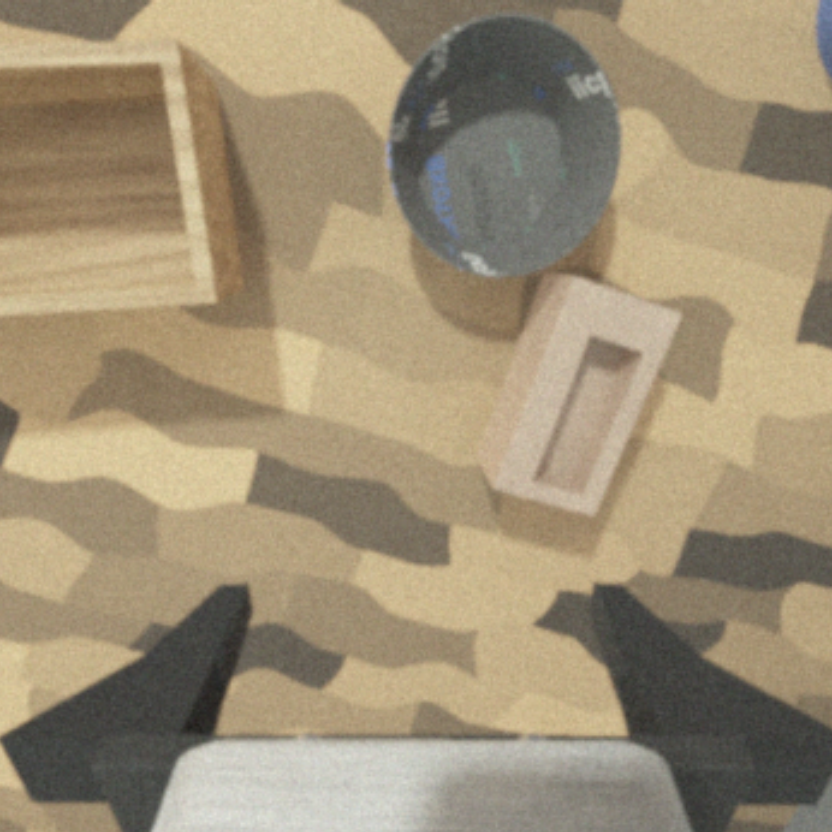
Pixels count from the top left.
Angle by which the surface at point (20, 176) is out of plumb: 90 degrees
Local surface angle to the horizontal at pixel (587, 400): 1 degree
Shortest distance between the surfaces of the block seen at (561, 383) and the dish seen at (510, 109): 1 centimetre
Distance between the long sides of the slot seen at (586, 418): 4 centimetres
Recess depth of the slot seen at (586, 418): 2 centimetres
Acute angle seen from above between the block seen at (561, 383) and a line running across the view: 72 degrees
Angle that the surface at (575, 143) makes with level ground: 66 degrees
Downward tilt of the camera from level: 74 degrees
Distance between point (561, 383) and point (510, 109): 17 centimetres
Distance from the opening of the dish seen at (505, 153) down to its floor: 4 centimetres
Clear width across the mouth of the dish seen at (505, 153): 13 centimetres
